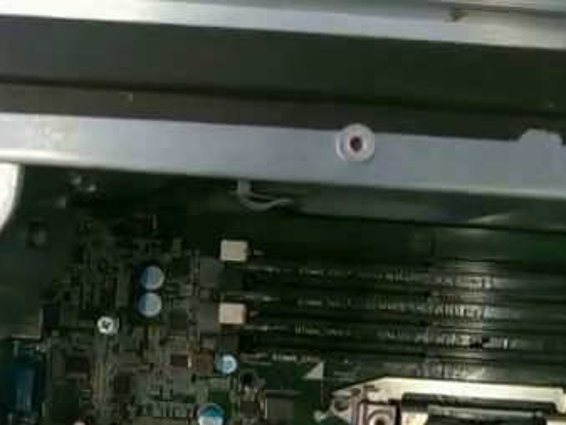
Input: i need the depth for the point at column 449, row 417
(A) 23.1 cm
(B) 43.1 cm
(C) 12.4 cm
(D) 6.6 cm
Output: (A) 23.1 cm
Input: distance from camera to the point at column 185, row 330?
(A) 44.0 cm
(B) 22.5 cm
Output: (B) 22.5 cm
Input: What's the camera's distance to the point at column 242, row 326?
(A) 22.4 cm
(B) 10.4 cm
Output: (A) 22.4 cm
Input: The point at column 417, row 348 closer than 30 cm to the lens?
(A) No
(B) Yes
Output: (B) Yes
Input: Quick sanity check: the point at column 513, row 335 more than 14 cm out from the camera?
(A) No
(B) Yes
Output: (B) Yes
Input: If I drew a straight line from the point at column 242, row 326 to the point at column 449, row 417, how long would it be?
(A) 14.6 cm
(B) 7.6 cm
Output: (B) 7.6 cm
